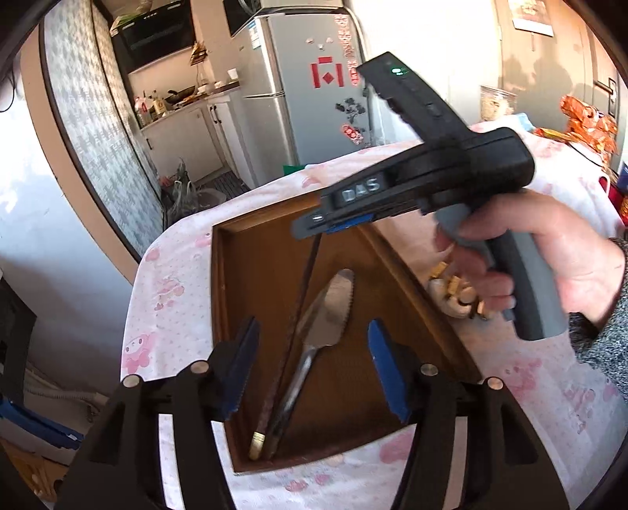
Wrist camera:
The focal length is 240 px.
| the chopstick located at (291, 335) depth from viewpoint (cm) | 18.9 |
| front-most of the spot at pixel (270, 347), the spot at pixel (151, 157) | spot at pixel (270, 347) |
| wooden tray in frame | Y |
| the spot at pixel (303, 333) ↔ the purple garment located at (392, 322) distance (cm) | not in the image |
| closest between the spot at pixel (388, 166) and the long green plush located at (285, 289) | not found |
